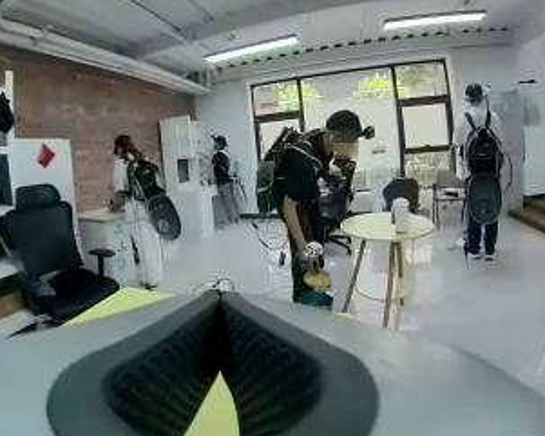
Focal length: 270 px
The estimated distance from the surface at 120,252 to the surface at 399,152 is 244.9 in.
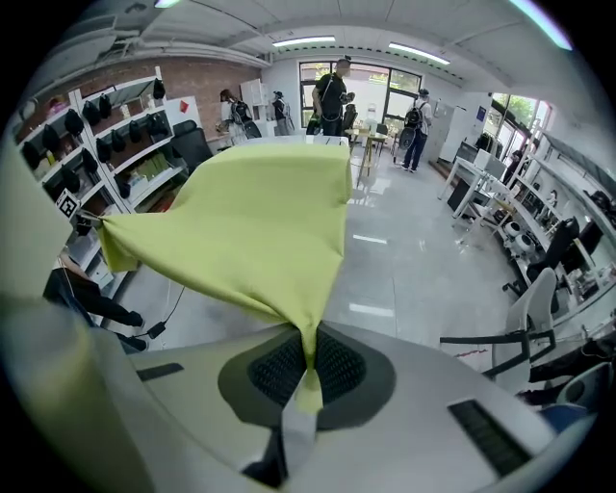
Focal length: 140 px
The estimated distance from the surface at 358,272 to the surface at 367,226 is 32.2 in.
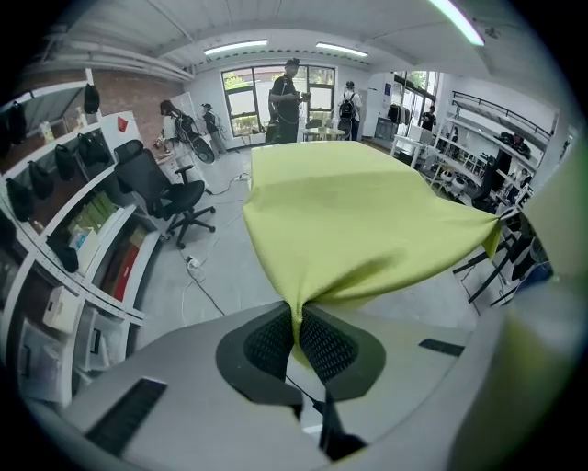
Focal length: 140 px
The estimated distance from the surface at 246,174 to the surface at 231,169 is 36.2 in.
